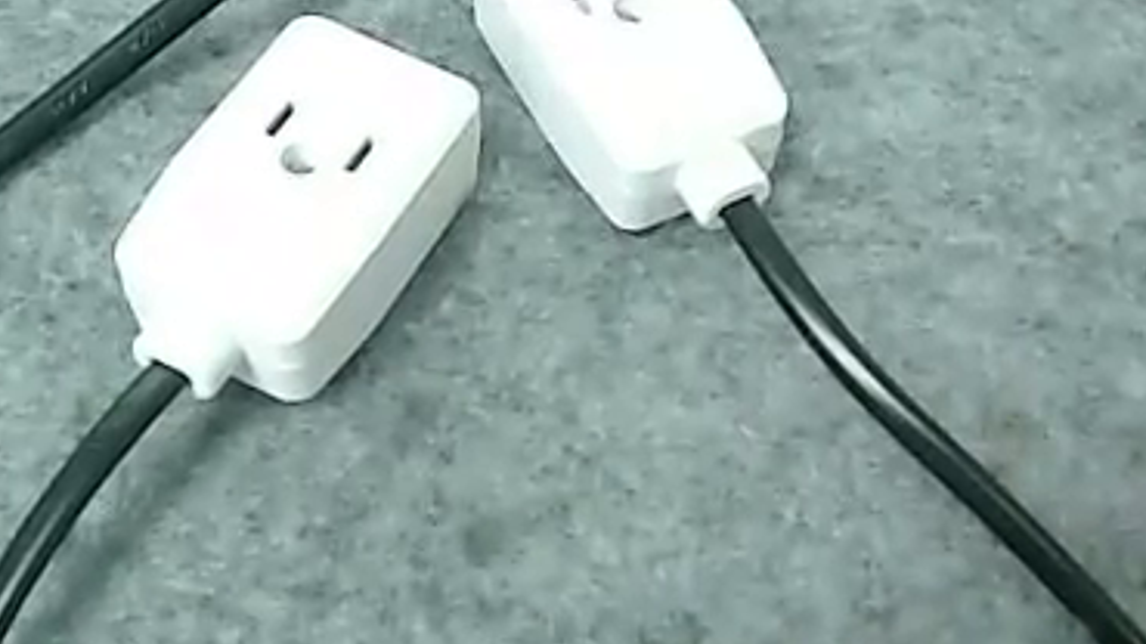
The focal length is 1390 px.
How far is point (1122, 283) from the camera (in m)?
0.207
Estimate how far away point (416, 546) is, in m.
0.178
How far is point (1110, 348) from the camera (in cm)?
20.2
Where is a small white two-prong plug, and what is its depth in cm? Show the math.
Pixel: (283, 230)
Edge pixels: (191, 143), (402, 289)
Size in pixels = sqrt((402 - 191)^2 + (289 - 143)^2) = 257 px
True size: about 3.2 cm
Depth = focal length * true size / size in pixels = 1390 * 3.2 / 257 = 17.3 cm
